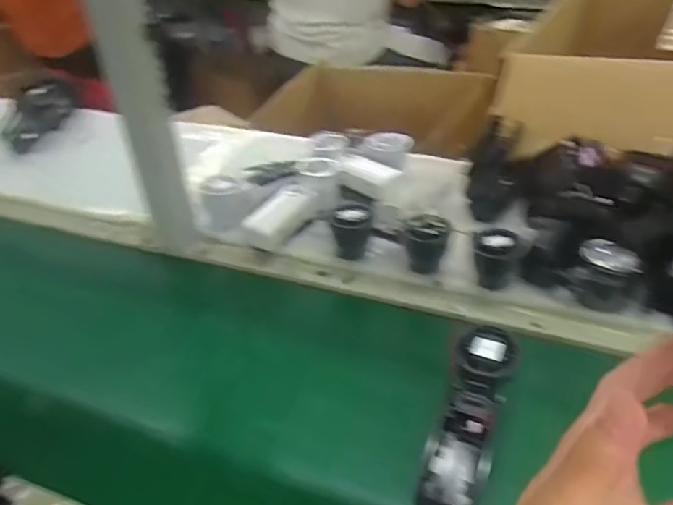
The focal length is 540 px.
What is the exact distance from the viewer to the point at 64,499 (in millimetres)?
417

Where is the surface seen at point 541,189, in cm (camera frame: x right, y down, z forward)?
(25.1, -7.8, 65.9)

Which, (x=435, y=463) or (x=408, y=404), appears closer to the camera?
(x=435, y=463)

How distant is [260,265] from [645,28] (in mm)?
888

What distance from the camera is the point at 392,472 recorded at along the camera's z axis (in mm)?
511

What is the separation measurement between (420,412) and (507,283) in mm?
170

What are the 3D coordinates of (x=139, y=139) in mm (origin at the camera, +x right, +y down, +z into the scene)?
(-213, -121, 581)

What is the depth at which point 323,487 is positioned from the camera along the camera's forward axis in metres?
0.494

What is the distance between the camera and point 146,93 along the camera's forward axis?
1.829ft

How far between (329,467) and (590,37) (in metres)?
0.968

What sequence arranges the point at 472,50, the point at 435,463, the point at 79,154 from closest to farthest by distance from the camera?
the point at 435,463 → the point at 79,154 → the point at 472,50

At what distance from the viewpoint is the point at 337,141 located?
30.28 inches

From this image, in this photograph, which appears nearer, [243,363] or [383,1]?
[243,363]

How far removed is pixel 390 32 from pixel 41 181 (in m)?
1.229

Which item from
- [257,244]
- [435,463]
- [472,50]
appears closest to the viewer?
[435,463]

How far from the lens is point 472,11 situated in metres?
2.061

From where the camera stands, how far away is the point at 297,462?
494 mm

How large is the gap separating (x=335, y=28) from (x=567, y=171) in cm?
132.1

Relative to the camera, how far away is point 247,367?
507 millimetres

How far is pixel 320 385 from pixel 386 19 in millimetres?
1530

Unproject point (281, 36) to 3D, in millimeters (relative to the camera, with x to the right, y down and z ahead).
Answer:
(-180, -713, 1776)

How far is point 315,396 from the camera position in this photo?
510mm

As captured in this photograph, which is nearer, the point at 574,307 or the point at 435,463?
the point at 435,463
